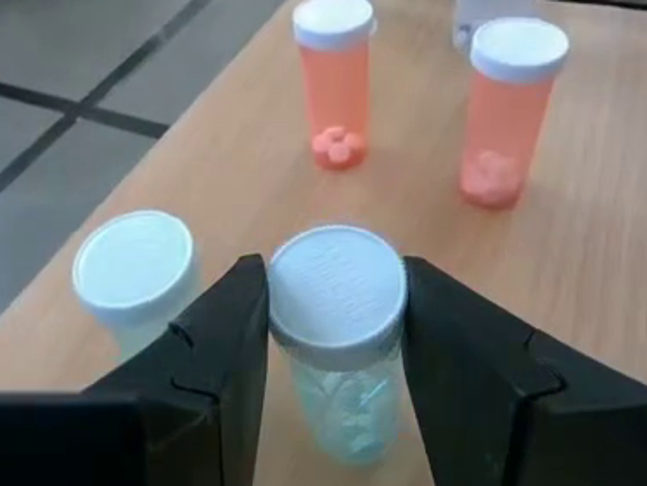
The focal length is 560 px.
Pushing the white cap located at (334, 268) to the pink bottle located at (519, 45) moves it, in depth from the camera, farther
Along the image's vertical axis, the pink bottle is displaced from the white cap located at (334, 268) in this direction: up.
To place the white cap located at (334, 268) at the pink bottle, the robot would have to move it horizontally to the right in the image.
